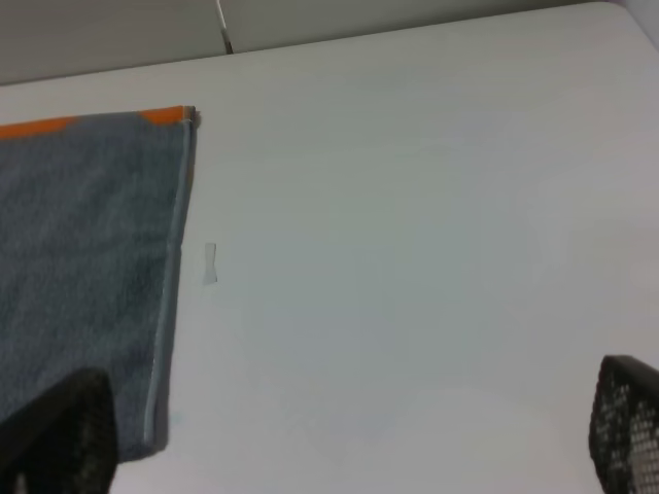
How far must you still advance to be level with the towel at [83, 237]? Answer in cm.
Roughly 37.3 centimetres.
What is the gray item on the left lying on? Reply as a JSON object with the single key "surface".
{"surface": "white table"}
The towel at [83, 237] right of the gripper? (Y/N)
N.
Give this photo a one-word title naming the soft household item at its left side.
Towel
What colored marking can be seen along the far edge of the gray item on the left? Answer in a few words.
Orange edging
